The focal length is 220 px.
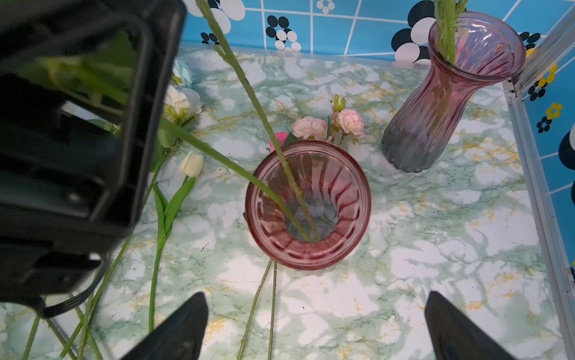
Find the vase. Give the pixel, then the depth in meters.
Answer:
(358, 203), 0.173 meters

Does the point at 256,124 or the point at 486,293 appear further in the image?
the point at 256,124

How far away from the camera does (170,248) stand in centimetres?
39.0

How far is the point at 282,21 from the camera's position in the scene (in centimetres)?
52.0

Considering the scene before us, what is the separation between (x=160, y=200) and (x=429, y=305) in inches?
16.98

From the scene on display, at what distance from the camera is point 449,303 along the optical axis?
3.01 inches

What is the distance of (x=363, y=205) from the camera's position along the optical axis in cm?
16.8

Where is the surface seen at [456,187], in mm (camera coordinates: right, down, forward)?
(310, 13, 378)

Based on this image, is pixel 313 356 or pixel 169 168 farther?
pixel 169 168

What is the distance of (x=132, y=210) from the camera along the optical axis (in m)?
0.098

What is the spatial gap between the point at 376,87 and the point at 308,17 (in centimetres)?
21.4

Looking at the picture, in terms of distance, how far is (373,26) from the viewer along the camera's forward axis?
48.1cm

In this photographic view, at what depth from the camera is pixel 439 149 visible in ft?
1.078

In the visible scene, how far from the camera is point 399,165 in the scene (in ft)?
1.246

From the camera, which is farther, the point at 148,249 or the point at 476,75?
the point at 148,249

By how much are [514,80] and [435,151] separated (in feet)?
1.242

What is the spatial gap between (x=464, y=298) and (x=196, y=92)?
583 millimetres

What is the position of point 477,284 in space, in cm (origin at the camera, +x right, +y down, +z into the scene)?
(29.4, 15.1, 31.7)
